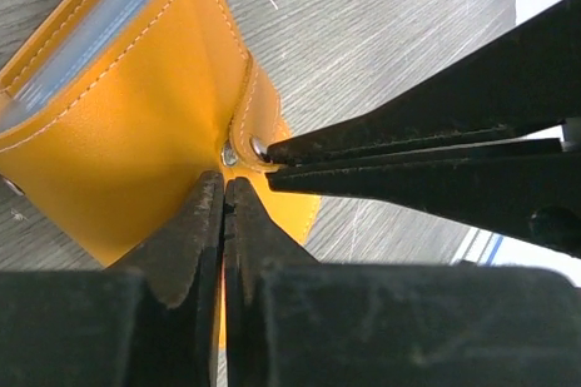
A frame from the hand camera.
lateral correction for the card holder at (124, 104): left
